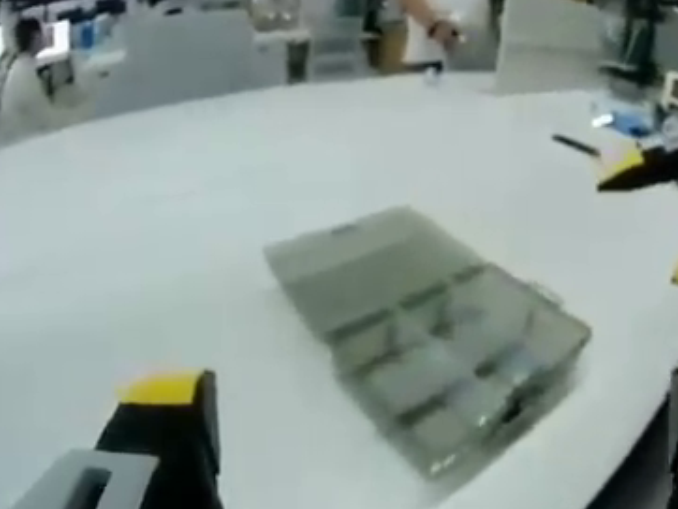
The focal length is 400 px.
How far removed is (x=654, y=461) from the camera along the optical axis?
0.193 m

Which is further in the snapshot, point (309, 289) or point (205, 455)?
point (309, 289)

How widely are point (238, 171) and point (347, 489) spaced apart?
0.509m

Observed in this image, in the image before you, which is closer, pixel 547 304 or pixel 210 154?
pixel 547 304

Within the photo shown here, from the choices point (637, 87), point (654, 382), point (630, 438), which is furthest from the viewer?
point (637, 87)

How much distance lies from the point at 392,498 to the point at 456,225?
34.2 cm

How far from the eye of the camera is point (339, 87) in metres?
1.134

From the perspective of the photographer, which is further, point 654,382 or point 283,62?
point 283,62

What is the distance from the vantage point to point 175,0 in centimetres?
182.1

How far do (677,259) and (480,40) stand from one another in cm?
133.1

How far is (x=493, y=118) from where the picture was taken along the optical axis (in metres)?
0.879

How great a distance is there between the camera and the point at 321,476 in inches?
9.13

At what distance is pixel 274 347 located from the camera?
0.326m

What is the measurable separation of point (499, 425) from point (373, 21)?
3.636 metres

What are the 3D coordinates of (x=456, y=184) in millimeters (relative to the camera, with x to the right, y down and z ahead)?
(173, -104, 568)

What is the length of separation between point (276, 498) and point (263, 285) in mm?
214

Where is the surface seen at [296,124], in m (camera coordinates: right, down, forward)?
(-0.097, -0.270, 0.814)

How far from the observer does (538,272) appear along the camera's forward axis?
0.389 metres

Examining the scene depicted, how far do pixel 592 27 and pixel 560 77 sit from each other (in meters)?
0.311

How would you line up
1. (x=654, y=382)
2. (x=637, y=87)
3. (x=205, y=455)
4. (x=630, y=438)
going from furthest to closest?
(x=637, y=87)
(x=654, y=382)
(x=630, y=438)
(x=205, y=455)

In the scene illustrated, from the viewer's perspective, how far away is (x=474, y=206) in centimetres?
51.1

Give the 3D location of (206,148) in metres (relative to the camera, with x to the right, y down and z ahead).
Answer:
(-0.257, -0.188, 0.709)

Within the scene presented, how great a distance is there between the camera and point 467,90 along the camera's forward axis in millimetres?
1137
